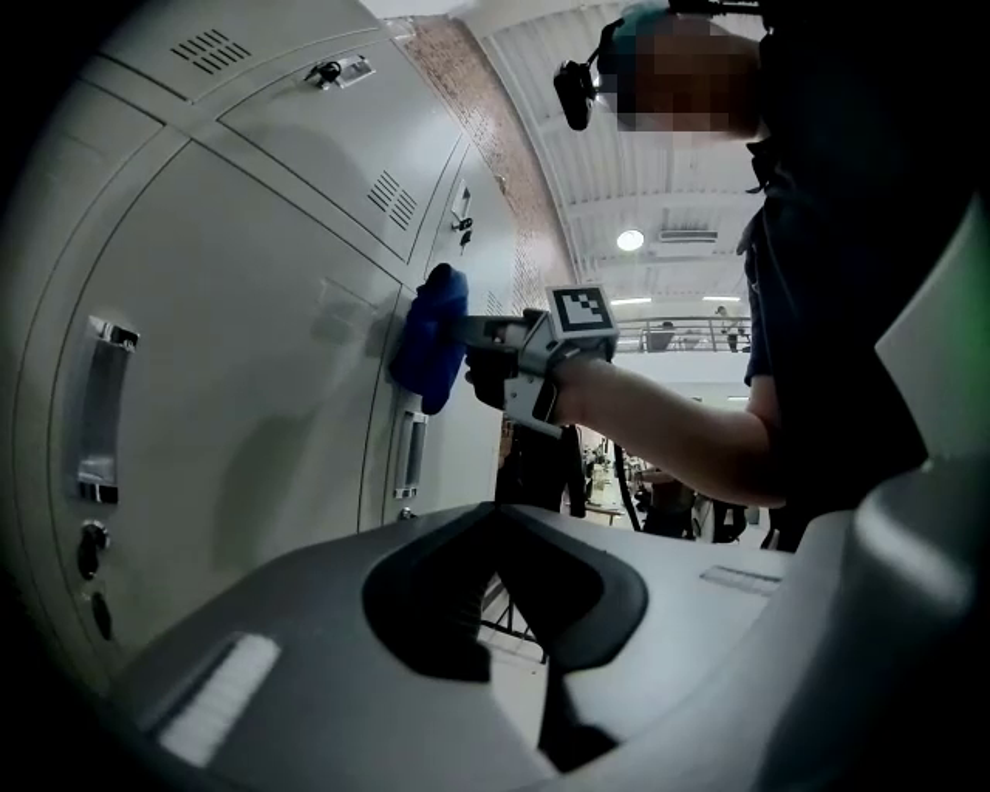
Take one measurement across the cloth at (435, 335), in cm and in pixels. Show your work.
Physical size ≈ 14.4 cm
Edges: (414, 393), (459, 271)
Size in pixels = √((459 - 414)² + (393 - 271)²) = 130 px
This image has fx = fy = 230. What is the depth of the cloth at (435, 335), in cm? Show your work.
Depth = focal length × physical size / size in pixels = 230 × 14.4 / 130 = 25.5 cm
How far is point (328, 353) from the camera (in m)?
0.182
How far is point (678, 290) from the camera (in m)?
4.585
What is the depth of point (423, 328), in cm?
23.8
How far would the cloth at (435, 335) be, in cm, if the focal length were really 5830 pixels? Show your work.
Depth = focal length × physical size / size in pixels = 5830 × 14.4 / 130 = 645.8 cm
